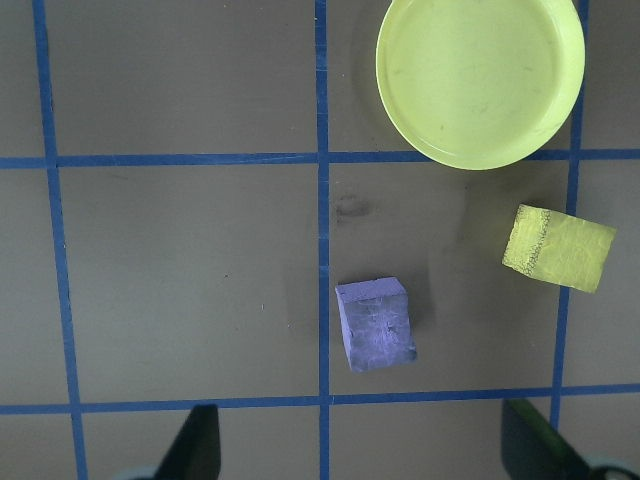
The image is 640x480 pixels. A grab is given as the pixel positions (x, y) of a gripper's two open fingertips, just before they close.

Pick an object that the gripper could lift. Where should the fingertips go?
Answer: [[538, 291], [563, 198]]

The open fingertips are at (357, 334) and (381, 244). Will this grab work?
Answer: No

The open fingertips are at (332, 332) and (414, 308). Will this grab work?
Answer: Yes

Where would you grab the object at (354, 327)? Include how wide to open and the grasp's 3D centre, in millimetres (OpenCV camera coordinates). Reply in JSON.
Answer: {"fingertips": [[333, 327], [415, 313]], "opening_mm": 75, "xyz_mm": [46, 73, 418]}

